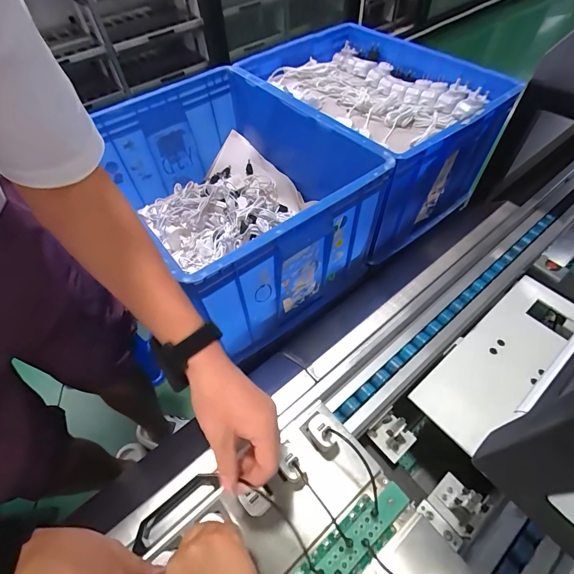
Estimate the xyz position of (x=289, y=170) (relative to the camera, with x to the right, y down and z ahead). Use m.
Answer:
(0.007, -0.285, 0.814)

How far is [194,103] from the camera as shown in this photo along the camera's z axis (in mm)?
794

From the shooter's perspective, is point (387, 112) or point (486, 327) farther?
point (387, 112)

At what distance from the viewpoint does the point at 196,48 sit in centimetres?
178.9

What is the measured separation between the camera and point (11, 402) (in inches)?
20.73

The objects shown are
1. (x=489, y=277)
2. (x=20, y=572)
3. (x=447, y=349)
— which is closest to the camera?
(x=20, y=572)

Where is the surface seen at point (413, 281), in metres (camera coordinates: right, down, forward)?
(0.249, -0.010, 0.658)

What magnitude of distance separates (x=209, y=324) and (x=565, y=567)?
512mm

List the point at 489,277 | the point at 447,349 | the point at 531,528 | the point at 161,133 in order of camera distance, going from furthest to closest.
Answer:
the point at 161,133
the point at 489,277
the point at 447,349
the point at 531,528

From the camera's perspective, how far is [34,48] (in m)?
0.26

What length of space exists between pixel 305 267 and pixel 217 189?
396 mm

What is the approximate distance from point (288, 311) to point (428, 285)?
0.28 m

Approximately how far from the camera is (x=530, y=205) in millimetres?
783

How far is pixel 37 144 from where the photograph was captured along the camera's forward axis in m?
0.30

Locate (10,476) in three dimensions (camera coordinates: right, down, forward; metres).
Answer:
(-0.427, 0.292, 0.516)

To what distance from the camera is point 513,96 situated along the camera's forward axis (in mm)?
661

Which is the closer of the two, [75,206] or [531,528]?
[75,206]

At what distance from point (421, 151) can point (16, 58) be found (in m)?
0.55

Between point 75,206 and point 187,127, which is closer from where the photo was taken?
point 75,206

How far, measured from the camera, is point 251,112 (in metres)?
0.81

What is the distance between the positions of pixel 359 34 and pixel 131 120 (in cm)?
62.4

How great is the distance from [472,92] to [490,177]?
0.24 m

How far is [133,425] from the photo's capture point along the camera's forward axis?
3.622 ft
